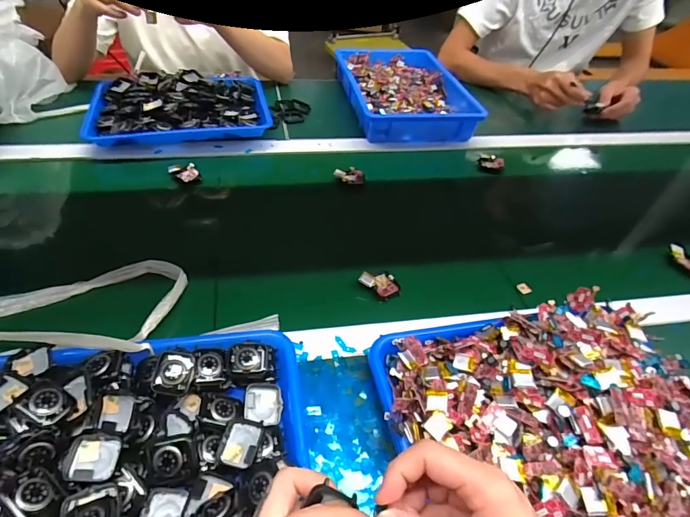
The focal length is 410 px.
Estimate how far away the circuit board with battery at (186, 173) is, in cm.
68.5
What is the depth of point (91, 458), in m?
0.351
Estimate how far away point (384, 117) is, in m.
0.883
